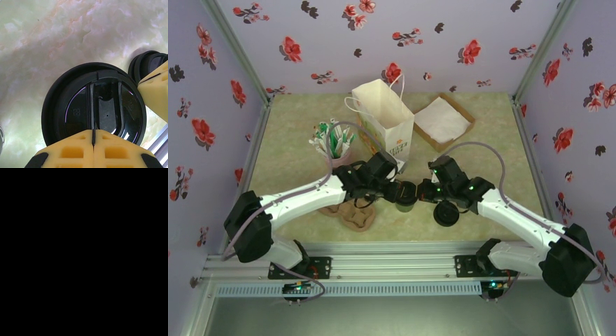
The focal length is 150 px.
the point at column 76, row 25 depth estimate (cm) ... 23.7
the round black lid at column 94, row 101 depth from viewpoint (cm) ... 10.5
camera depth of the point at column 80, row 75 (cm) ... 11.9
